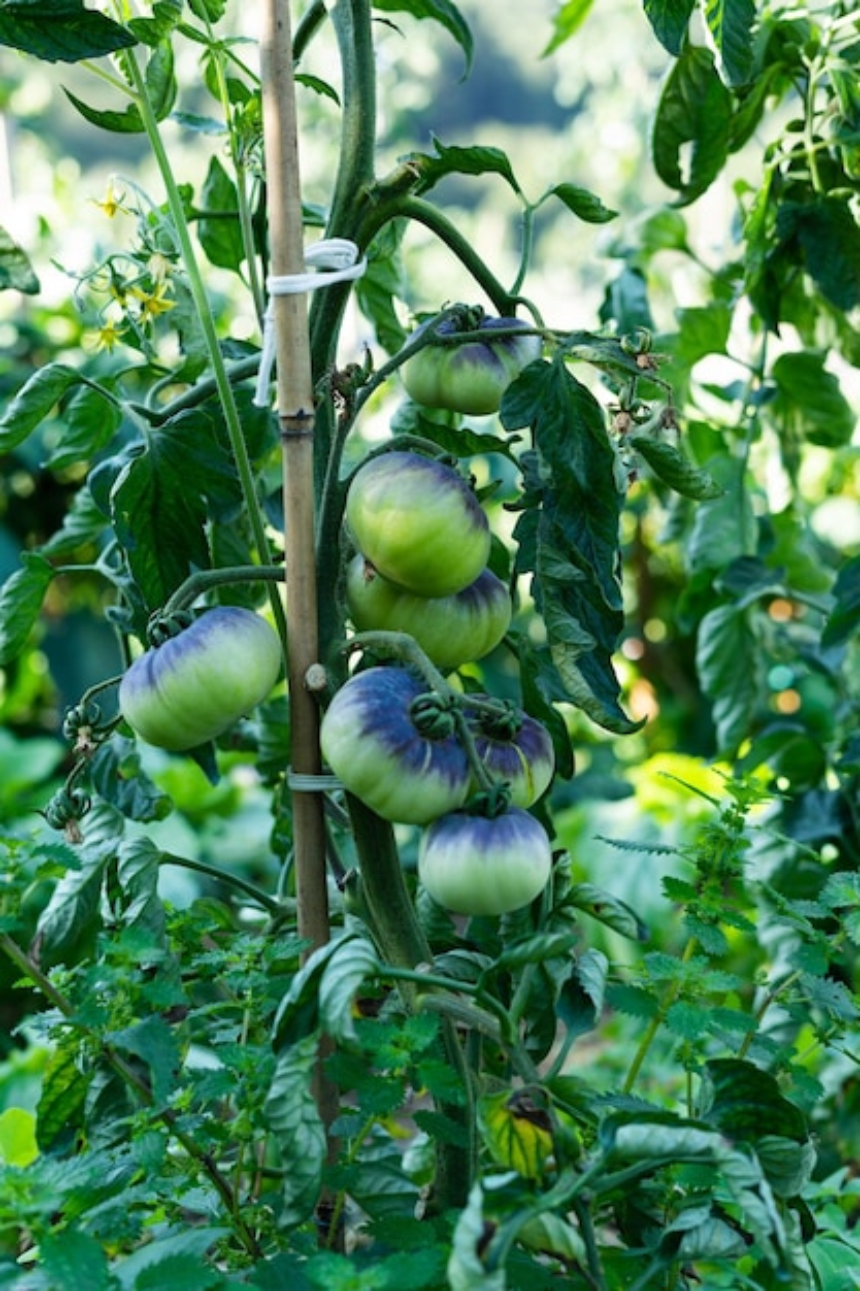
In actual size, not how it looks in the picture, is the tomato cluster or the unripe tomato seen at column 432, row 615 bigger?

tomato cluster

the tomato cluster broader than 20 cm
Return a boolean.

False

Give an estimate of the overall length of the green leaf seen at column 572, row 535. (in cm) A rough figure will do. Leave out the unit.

17

